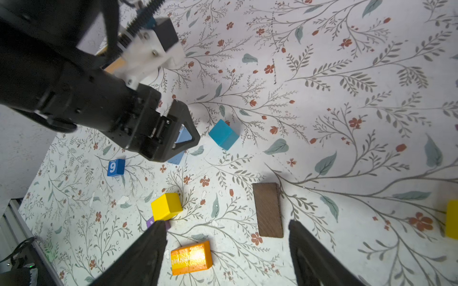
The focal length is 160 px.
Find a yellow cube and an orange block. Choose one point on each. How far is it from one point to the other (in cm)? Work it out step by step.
Yellow cube: at (166, 206), depth ≈ 23.4 cm
Orange block: at (192, 257), depth ≈ 21.5 cm
Difference in the image plane ≈ 7.1 cm
Depth difference = 23.4 - 21.5 = 1.9 cm
Straight-line distance = √(difference in the image plane² + depth difference²) = √(7.1² + 1.9²) = 7.3 cm
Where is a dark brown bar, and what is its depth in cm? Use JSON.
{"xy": [269, 210], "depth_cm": 19.5}
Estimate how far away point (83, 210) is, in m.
0.35
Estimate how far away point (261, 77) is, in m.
0.27
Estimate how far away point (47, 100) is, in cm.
12.0
